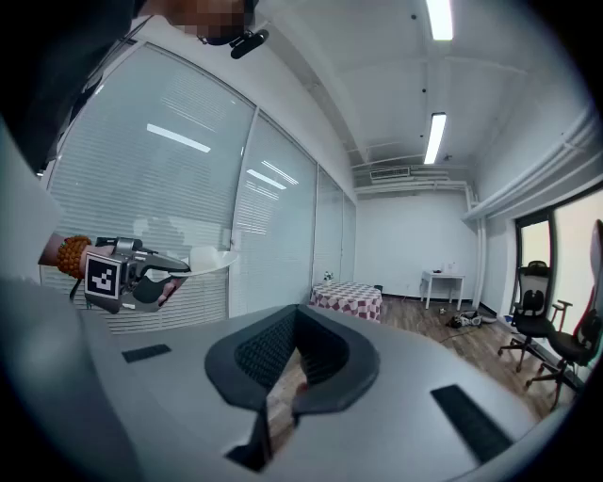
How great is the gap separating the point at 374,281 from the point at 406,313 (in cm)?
126.4

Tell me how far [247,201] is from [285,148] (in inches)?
30.78

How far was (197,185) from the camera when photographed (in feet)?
2.304

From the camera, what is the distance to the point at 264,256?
3.781 ft

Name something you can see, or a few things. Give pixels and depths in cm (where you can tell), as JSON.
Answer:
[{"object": "red checked cloth", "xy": [345, 299], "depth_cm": 125.3}, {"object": "plate", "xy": [224, 259]}, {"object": "small white desk", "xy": [443, 277]}]

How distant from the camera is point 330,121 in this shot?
7.464 feet

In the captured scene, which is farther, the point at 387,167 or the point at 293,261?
the point at 387,167

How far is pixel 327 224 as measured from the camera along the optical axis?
2.127m

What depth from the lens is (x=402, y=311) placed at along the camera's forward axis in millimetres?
2312

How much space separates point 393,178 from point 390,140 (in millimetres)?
863

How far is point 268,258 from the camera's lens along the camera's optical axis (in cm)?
118.3

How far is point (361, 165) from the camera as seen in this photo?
9.453 ft

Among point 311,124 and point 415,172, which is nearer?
point 311,124

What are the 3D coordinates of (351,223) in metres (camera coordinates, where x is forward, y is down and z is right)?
(3.304, -0.366, 1.227)

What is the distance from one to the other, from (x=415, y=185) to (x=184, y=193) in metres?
4.045

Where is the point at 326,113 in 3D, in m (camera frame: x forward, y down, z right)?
(2.101, -2.316, 0.471)

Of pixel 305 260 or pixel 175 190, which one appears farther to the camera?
pixel 305 260

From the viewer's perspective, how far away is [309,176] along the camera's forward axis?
171.0 cm
